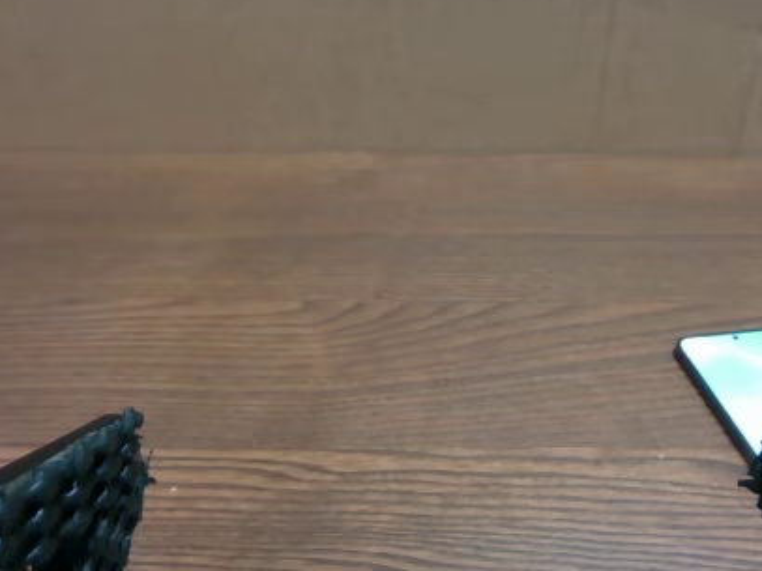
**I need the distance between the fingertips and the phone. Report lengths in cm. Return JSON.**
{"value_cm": 30.2}

